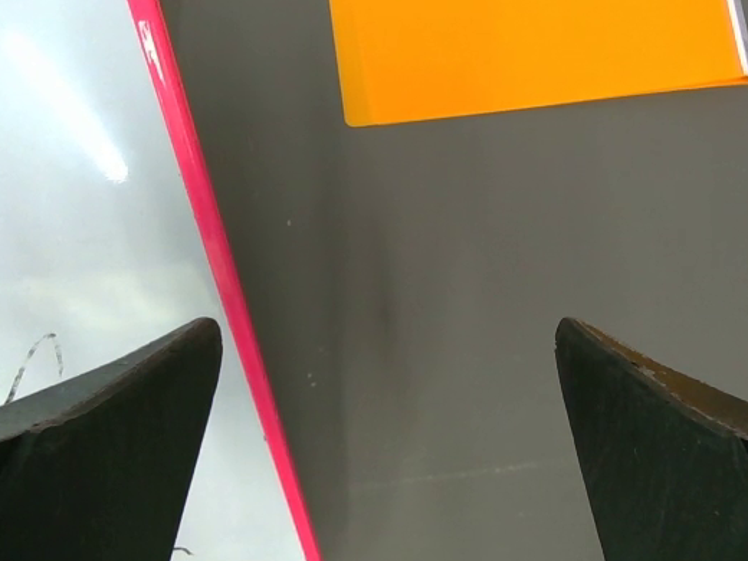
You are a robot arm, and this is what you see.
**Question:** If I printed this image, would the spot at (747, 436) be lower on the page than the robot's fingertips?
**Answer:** yes

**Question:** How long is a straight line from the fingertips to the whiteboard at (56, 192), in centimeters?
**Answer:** approx. 9.1 centimeters

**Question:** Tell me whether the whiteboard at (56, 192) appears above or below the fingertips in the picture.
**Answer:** above

